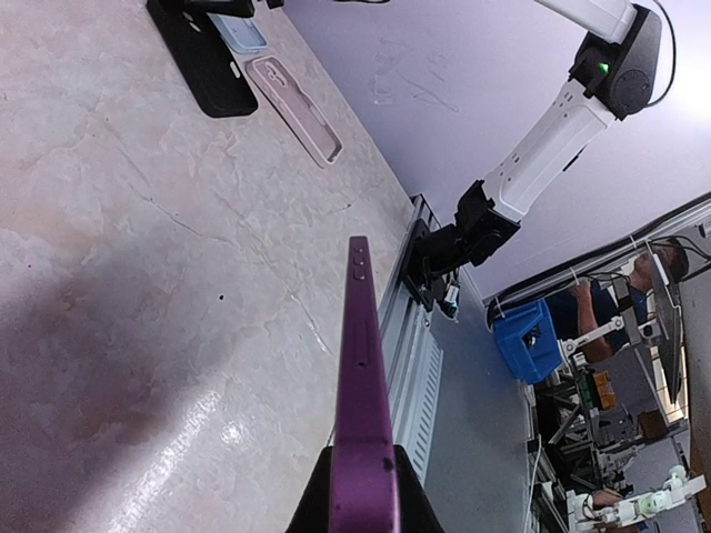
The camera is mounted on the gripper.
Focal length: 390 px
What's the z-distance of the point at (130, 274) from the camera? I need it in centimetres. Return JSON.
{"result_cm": 18.4}
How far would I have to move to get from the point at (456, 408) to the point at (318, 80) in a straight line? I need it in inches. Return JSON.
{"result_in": 19.9}
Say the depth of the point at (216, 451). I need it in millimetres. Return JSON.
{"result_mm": 182}
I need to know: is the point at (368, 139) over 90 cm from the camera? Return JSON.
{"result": false}
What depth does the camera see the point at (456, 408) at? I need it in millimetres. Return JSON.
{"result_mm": 459}
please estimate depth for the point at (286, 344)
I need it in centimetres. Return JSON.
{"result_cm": 26.6}
